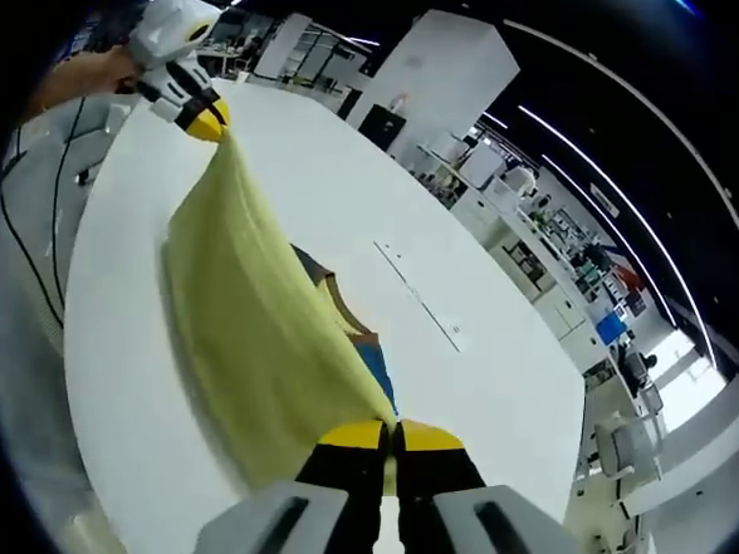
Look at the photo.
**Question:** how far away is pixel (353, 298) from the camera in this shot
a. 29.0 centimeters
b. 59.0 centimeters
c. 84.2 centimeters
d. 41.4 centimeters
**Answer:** d

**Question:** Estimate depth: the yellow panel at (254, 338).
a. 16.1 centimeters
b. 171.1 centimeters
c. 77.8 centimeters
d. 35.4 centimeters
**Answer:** a

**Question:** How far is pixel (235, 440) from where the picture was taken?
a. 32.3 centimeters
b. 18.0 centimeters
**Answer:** b

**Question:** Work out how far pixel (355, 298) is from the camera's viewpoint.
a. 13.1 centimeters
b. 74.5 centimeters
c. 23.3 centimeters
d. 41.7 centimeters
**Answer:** d

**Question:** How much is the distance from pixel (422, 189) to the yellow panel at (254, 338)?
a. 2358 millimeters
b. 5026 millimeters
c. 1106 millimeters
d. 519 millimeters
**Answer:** c

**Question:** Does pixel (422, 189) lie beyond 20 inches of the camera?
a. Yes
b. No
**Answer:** a

